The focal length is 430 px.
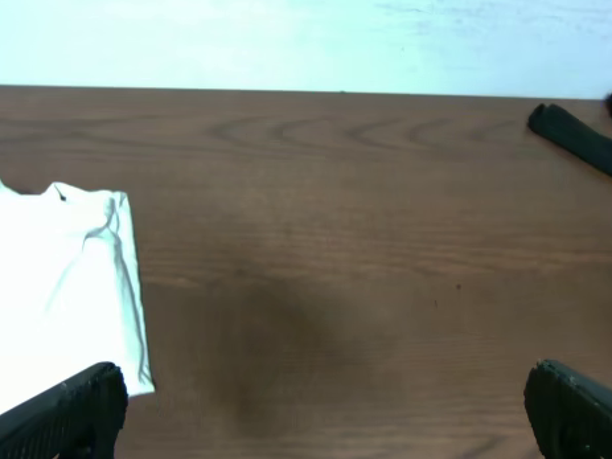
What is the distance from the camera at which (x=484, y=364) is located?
436mm

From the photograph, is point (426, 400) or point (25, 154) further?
point (25, 154)

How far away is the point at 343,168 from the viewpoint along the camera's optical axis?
1.953ft

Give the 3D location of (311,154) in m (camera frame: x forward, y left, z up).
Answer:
(0.607, -0.008, 0.106)

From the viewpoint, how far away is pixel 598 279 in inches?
20.10

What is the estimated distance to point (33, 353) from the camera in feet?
1.27

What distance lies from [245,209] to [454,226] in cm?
26.7

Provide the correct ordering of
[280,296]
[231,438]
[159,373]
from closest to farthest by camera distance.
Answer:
[231,438], [159,373], [280,296]

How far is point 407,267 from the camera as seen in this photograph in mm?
502

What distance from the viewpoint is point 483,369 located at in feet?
1.42

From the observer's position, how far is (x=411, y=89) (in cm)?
70.7

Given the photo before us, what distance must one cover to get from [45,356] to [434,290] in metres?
0.39

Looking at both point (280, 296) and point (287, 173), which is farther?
point (287, 173)

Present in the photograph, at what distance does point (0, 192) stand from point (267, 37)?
0.39 metres

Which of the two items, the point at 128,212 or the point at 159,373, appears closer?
the point at 159,373

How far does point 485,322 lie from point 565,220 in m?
0.22

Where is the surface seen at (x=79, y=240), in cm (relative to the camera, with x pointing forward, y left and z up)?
(44.4, 22.8, -1.1)

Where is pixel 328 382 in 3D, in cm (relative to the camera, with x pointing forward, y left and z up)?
(41.5, -2.2, -14.9)

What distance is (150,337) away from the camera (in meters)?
0.43

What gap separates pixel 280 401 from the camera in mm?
402

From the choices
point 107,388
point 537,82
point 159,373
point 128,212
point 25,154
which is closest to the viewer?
point 107,388

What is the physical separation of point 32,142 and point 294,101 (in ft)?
1.20

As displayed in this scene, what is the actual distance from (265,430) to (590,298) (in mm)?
405
